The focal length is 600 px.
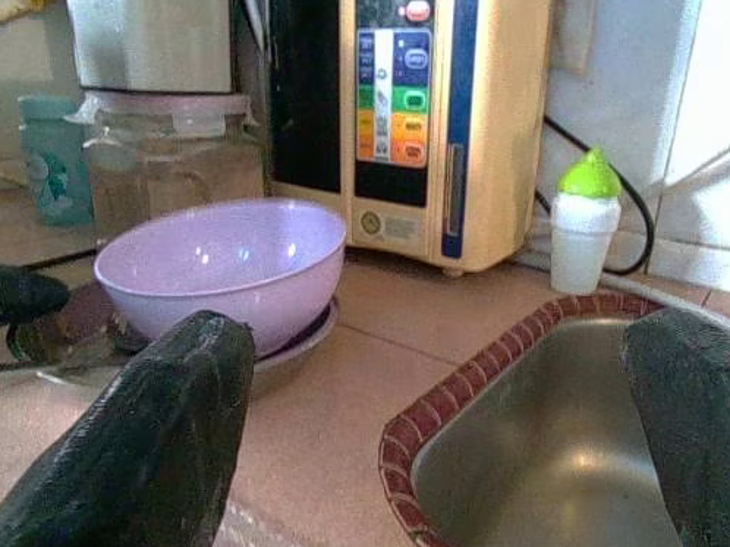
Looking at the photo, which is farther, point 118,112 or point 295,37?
point 295,37

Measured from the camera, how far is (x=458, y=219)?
1.527 ft

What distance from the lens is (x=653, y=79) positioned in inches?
19.92

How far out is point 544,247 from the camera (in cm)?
57.9

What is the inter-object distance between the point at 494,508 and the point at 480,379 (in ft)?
0.376

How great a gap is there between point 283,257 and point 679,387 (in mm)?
354

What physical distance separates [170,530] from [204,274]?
358 mm

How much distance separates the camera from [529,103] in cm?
47.9

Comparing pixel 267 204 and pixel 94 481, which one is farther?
pixel 267 204

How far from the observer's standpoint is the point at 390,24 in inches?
17.97

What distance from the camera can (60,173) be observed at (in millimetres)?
649

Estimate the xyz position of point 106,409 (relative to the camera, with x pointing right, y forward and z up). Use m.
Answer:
(-0.029, 0.067, -0.016)

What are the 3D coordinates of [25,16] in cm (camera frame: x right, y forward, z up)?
(-44.4, 80.5, 33.6)

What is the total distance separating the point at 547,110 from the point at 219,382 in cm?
54.8

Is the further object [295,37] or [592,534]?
[295,37]

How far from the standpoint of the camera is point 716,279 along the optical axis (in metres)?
0.509

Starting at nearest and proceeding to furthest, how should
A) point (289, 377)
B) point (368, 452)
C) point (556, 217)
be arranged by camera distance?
point (368, 452) → point (289, 377) → point (556, 217)

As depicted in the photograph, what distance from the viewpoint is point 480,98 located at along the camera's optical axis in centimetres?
43.0

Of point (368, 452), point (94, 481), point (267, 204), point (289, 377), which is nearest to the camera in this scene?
point (94, 481)

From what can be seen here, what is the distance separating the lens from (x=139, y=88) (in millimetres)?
438

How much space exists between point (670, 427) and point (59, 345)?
0.340 m

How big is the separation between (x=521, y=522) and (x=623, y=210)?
0.294 metres

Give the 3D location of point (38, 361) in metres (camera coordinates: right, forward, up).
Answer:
(-0.175, 0.323, -0.048)
